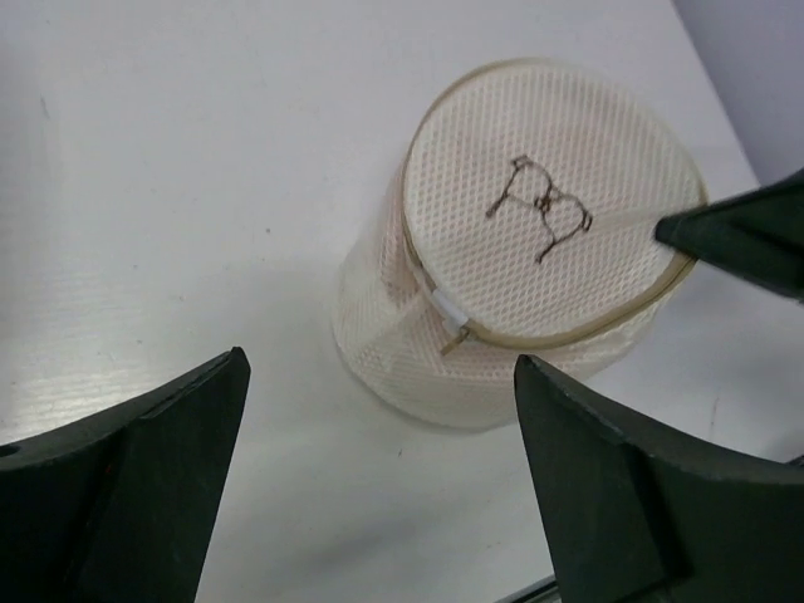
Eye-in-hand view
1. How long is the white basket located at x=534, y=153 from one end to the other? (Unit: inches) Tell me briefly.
The maximum extent of the white basket located at x=534, y=153 is roughly 9.2 in.
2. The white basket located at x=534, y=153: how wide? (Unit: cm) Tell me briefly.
Measured across, the white basket located at x=534, y=153 comes to 16.5 cm.
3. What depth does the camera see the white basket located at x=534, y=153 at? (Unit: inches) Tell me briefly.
In camera coordinates, the white basket located at x=534, y=153 has a depth of 10.7 in.
